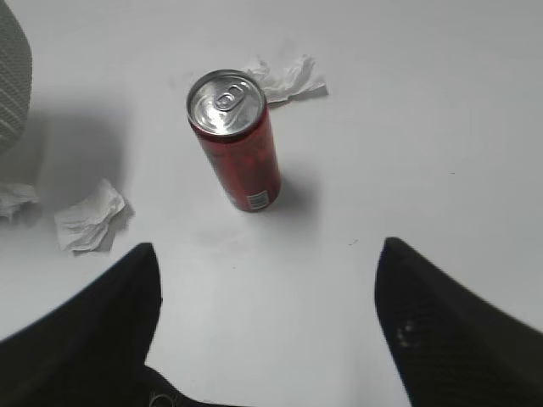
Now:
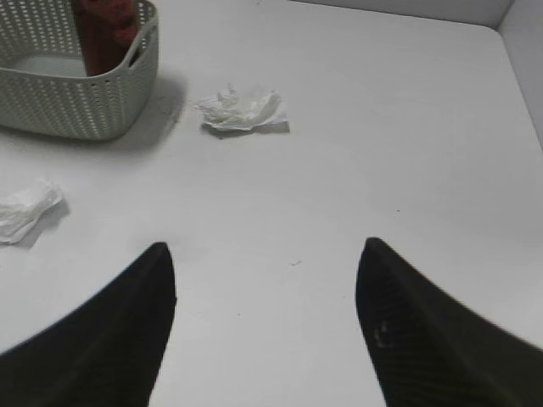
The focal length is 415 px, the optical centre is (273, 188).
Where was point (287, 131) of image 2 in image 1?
[325, 94]
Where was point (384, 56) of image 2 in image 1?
out of view
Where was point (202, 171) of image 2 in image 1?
hidden
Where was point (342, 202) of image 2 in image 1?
[388, 171]
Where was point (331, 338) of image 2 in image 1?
hidden
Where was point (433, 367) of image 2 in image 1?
on the gripper
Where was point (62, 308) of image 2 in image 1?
hidden
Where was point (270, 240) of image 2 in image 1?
[320, 221]
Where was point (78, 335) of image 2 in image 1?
on the gripper
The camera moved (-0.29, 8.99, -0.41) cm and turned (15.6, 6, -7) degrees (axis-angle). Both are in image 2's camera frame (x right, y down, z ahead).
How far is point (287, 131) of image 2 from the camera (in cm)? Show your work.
Same point in image 1: (325, 94)
Lens distortion: small
Without the rotation = (325, 94) rotated by (-15.6, -6, 7) degrees = (284, 213)
Parallax in y = 213 - 131 = 82 px
Pixels from centre = 213 - 188 = 25 px
Depth = (focal length * move down - pixels from centre * move ahead) / parallax = (415 * 8.99 - 25 * (-0.41)) / 82 = (3730.85 - (-10.25)) / 82 = 3741.1 / 82 = 45.6 cm
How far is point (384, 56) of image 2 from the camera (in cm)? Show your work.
Same point in image 1: out of view, so can't triangulate
Estimated depth ≈ 55.6 cm
